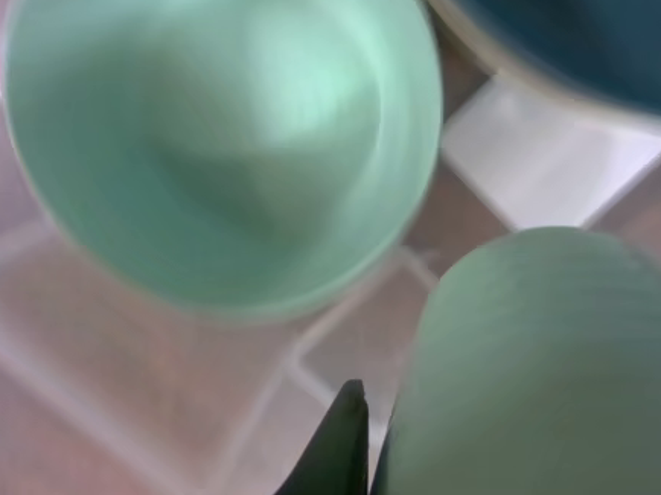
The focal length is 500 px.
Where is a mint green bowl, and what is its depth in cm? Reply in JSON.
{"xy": [221, 75], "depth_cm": 17.6}
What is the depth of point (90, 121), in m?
0.156
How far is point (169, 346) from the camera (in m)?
0.228
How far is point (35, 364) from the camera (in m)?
0.232
